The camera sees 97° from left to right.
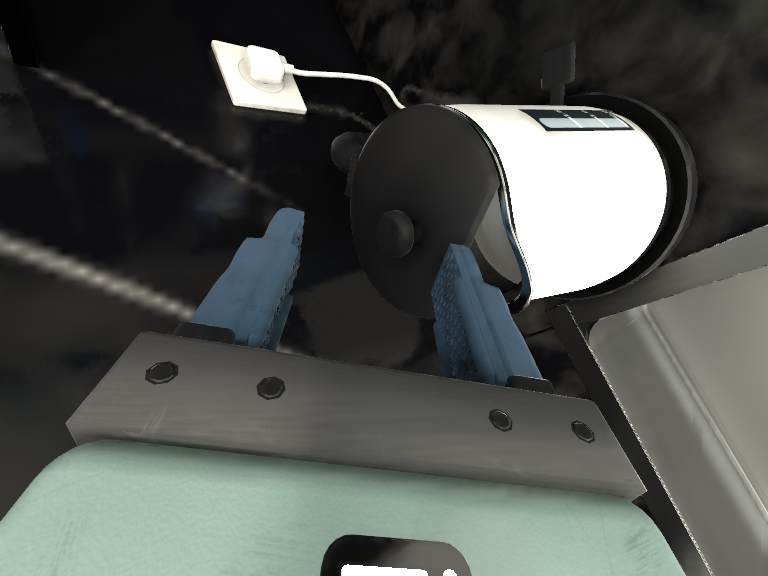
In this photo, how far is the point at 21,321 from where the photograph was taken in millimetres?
208

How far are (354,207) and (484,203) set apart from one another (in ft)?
0.324

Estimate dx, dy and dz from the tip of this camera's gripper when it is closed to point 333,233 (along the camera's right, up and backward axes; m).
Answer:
(-0.048, 0.043, -0.207)

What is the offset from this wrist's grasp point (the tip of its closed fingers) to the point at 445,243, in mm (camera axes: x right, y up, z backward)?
(36, 8, -20)

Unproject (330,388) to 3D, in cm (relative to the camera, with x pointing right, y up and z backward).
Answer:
(-1.0, -1.8, -6.2)

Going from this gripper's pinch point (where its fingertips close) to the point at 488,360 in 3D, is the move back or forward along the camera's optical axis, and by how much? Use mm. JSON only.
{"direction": "back", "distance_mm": 59}

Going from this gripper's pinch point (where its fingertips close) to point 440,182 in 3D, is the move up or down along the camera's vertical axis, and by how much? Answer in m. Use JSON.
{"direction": "up", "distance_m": 0.036}

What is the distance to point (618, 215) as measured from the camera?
0.212 meters

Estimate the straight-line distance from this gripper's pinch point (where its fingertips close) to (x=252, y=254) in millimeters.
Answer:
59

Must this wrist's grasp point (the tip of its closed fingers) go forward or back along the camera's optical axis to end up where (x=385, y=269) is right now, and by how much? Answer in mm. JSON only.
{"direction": "forward", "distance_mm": 59}

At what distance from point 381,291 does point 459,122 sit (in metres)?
0.110

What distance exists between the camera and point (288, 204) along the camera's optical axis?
0.344 m

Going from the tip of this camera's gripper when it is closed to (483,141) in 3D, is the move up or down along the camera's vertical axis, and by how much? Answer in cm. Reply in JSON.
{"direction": "up", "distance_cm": 5.2}

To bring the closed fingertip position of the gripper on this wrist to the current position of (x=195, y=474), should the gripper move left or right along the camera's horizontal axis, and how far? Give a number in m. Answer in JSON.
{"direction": "left", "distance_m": 0.020}

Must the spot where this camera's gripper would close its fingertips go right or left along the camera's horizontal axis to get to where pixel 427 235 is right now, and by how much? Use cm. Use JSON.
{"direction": "right", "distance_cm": 2.8}

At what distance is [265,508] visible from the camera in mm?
44

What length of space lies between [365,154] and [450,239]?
0.083 m

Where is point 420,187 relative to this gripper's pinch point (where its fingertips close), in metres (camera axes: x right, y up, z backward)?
(0.024, 0.037, -0.022)

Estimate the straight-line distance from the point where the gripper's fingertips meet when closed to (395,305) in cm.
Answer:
7.1

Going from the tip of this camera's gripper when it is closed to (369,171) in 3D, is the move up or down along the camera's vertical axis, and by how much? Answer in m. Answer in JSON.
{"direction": "up", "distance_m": 0.056}
